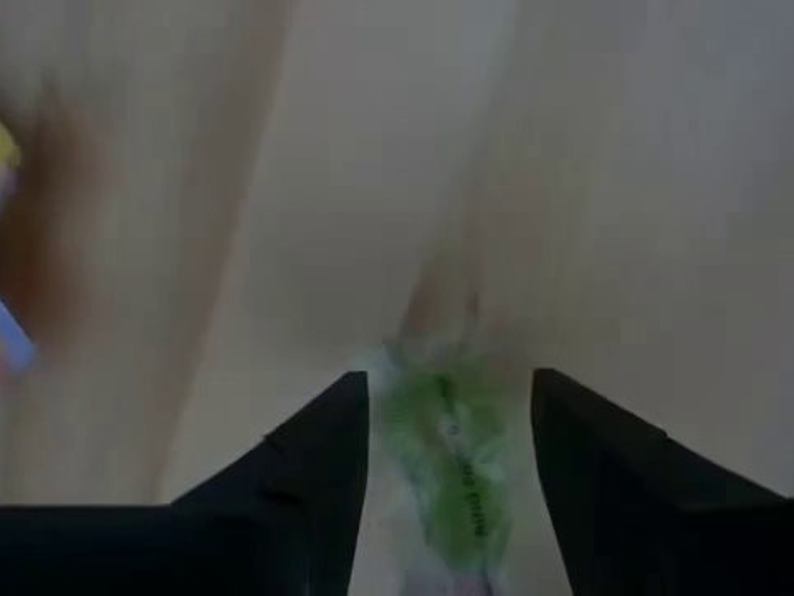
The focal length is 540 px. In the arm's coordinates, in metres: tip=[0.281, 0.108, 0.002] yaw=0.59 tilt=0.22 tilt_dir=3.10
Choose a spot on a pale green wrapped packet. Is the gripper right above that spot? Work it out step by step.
Pale green wrapped packet: pixel (444, 447)
Where the gripper would land: (442, 379)
Error right in the image ≈ 0.000 m
Error up in the image ≈ -0.016 m
Image right, in the arm's axes = (cos(yaw), sin(yaw)) = (cos(0.59), sin(0.59)) = (0.831, 0.556)
Image up, in the arm's axes = (-sin(yaw), cos(yaw)) = (-0.556, 0.831)
Move = error right * image right + error up * image up = 0.000 * (0.831, 0.556) + (-0.016) * (-0.556, 0.831) = (0.009, -0.013) m
Target = tip + move = (0.281, 0.108) + (0.009, -0.013) = (0.290, 0.095) m
Length of the move = sqrt(0.009^2 + (-0.013)^2) = 0.016 m
Lined up (within 0.02 m)? 0.016 < 0.02, so yes
